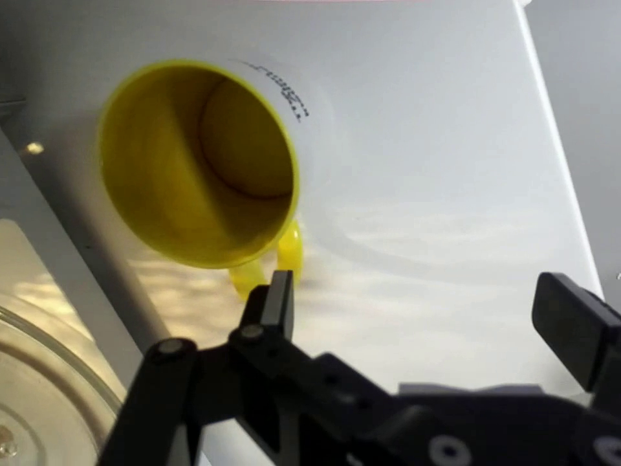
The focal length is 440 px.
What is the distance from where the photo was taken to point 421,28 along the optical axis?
0.725 feet

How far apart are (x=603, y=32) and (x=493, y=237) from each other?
252 mm

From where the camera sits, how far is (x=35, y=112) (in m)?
0.28

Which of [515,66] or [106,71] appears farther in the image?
[106,71]

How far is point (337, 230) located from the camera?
269 millimetres

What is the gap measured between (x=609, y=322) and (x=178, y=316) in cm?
26.7

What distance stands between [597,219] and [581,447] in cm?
42.9

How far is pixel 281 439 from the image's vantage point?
0.325ft

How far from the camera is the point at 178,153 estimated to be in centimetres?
22.9

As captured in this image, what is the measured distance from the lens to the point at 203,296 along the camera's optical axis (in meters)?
0.31

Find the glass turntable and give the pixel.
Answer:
(15, 382)

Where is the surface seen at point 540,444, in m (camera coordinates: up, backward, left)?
(-0.036, -0.075, -0.039)

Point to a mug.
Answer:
(140, 162)

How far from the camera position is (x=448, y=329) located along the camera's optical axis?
10.97 inches

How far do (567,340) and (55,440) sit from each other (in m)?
0.33

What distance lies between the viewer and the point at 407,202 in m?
0.25

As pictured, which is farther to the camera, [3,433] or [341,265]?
[3,433]

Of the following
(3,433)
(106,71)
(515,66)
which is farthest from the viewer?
(3,433)

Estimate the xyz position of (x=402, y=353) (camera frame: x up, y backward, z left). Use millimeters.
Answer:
(-80, -292, -61)
